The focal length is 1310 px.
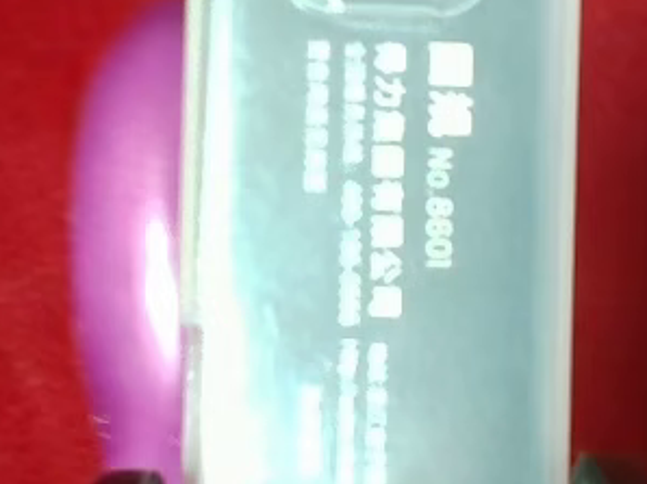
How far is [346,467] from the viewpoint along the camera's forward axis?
118 mm

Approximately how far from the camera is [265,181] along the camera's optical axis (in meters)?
0.119

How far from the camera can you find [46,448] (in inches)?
12.91

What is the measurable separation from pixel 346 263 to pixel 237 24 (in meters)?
0.024

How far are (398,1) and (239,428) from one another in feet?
0.135

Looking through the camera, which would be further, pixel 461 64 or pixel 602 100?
pixel 602 100

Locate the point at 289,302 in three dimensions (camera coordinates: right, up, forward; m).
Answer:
(-0.003, -0.005, 0.119)

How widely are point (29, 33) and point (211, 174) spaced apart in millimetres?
240

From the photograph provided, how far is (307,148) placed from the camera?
0.119 meters

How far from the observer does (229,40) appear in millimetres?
119

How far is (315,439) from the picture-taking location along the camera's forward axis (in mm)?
118

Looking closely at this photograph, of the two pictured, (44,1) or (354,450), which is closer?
(354,450)

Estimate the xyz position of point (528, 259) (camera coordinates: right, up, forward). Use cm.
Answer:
(1.9, -0.2, 11.9)

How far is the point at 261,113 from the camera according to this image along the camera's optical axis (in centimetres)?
11.9

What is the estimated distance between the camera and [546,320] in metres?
0.119

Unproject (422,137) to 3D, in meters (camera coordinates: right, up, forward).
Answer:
(0.009, 0.009, 0.119)

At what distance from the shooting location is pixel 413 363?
0.119 m

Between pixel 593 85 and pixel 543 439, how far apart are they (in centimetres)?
26.6

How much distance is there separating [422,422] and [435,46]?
0.034 m

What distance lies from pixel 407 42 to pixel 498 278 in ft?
0.076

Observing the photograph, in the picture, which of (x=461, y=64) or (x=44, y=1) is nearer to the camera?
(x=461, y=64)
